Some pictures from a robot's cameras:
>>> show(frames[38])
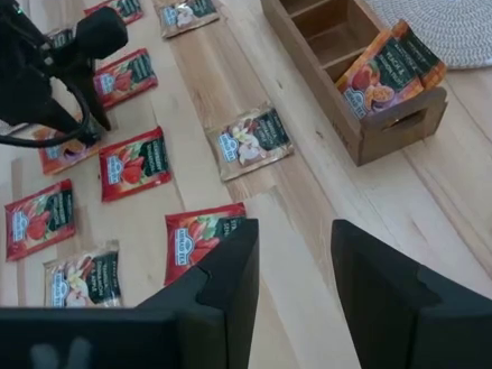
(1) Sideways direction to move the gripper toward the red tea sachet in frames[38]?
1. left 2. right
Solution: 1
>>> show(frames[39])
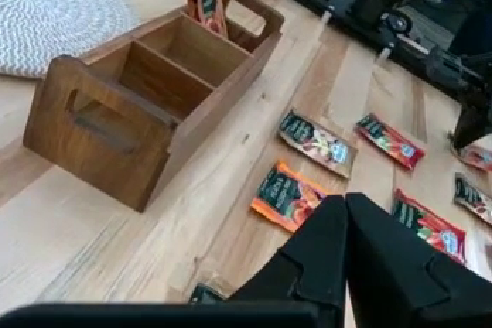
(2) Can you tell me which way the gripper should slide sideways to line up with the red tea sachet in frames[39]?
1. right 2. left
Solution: 1
